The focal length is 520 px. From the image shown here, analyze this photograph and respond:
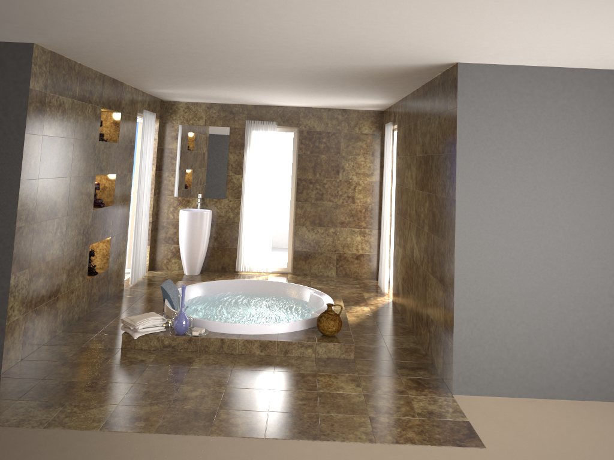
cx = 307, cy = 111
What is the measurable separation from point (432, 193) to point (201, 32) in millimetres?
2542

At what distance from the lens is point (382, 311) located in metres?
5.96

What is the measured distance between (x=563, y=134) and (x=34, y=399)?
167 inches

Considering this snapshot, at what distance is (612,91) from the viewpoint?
4063 millimetres

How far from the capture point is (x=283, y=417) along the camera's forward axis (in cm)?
338

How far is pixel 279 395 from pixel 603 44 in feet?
10.7

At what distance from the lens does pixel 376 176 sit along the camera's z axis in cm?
779

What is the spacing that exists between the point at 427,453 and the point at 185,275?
490 centimetres

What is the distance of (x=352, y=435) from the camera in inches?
126

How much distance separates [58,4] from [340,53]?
6.38 feet

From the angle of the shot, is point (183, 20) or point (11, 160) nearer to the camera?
point (183, 20)

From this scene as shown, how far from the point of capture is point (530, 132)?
13.2ft

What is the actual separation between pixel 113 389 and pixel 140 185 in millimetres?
3315

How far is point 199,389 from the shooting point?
3.73 meters

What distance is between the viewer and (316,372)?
4135mm

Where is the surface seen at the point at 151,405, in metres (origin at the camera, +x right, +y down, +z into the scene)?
(-1.04, 1.97, 3.45)

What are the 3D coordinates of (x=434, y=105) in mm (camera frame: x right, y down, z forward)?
(1173, -48, 4772)

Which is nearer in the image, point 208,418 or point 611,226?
point 208,418

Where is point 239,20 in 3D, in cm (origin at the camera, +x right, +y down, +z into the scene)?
(-41, -55, 315)

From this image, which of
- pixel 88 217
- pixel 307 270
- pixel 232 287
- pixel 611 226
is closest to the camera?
pixel 611 226

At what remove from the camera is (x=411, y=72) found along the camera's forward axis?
4.62 m

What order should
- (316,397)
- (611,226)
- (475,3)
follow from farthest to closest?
(611,226) > (316,397) > (475,3)

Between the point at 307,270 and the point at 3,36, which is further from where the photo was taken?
the point at 307,270
